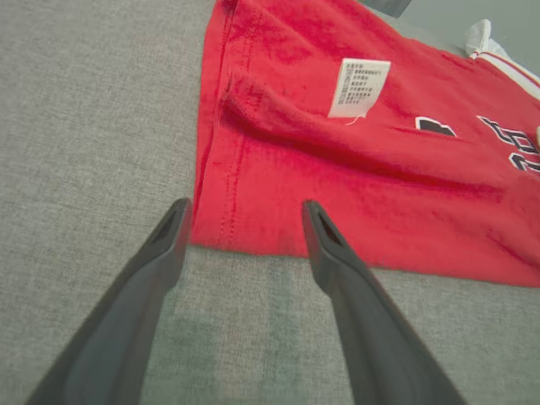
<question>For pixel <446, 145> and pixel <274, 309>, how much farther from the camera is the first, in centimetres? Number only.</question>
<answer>6.6</answer>
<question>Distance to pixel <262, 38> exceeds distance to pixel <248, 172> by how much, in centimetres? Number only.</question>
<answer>3.4</answer>
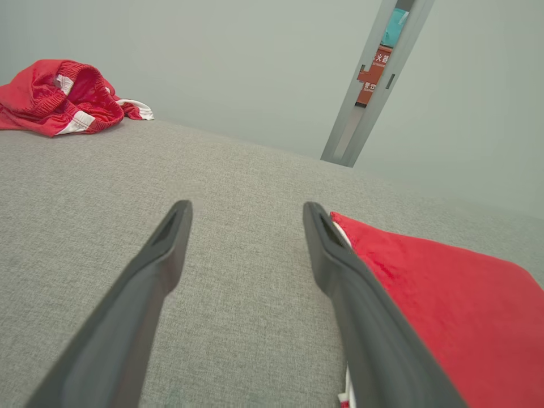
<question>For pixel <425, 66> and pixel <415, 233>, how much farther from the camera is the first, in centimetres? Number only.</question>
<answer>31.1</answer>
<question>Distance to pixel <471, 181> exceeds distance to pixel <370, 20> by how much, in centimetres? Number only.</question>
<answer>22.1</answer>
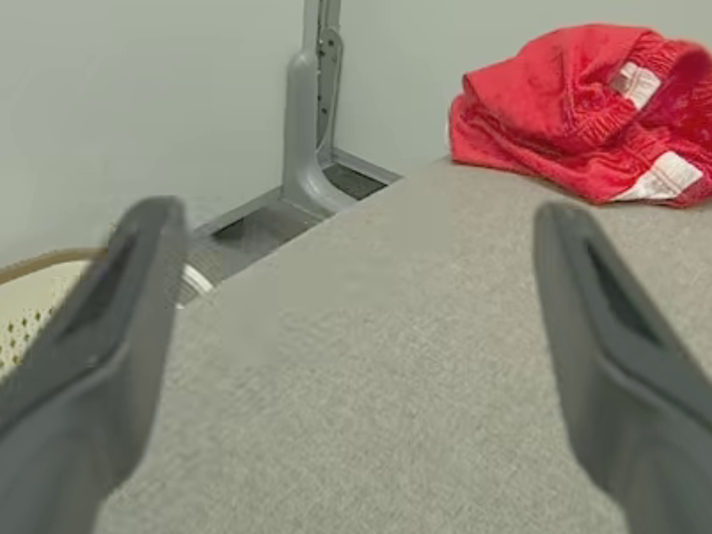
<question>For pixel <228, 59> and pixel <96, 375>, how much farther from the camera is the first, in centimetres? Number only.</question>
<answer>77.4</answer>
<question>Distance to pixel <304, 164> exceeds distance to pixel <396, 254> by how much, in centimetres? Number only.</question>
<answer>55.7</answer>
